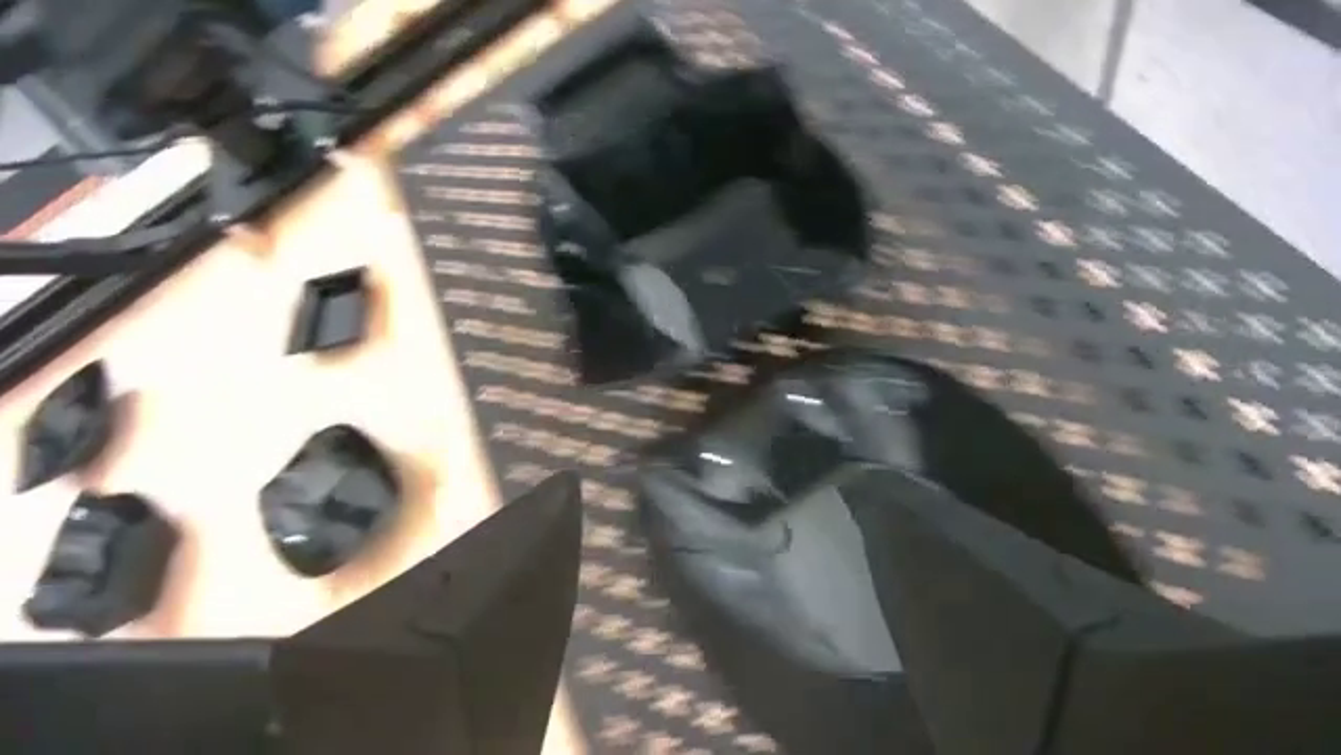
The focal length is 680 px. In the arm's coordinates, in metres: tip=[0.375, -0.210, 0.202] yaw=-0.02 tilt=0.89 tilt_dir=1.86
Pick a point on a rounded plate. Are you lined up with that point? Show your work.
Rounded plate: at (801, 571)
Going straight down, the gripper lands at: (793, 562)
Gap right in the image ≈ 0.002 m
Gap up in the image ≈ -0.002 m
Image right, in the arm's axes = (cos(yaw), sin(yaw)) = (cos(-0.02), sin(-0.02)) = (1.000, -0.020)
Image up, in the arm's axes = (-sin(yaw), cos(yaw)) = (0.020, 1.000)
Move = gap right * image right + gap up * image up = 0.002 * (1.000, -0.020) + (-0.002) * (0.020, 1.000) = (0.002, -0.002) m
New position = tip + move = (0.375, -0.210) + (0.002, -0.002) = (0.377, -0.212) m
Length of the move = sqrt(0.002^2 + (-0.002)^2) = 0.003 m
Lined up (within 0.02 m)? 0.003 < 0.02, so yes
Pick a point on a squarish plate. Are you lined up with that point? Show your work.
Squarish plate: at (682, 156)
Going straight down, the gripper lands at: (793, 562)
Gap right in the image ≈ -0.024 m
Gap up in the image ≈ 0.128 m
Image right, in the arm's axes = (cos(yaw), sin(yaw)) = (cos(-0.02), sin(-0.02)) = (1.000, -0.020)
Image up, in the arm's axes = (-sin(yaw), cos(yaw)) = (0.020, 1.000)
Move = gap right * image right + gap up * image up = -0.024 * (1.000, -0.020) + 0.128 * (0.020, 1.000) = (-0.021, 0.128) m
New position = tip + move = (0.375, -0.210) + (-0.021, 0.128) = (0.354, -0.082) m
Length of the move = sqrt((-0.021)^2 + 0.128^2) = 0.130 m
Lined up (within 0.02 m)? 0.130 >= 0.02, so no
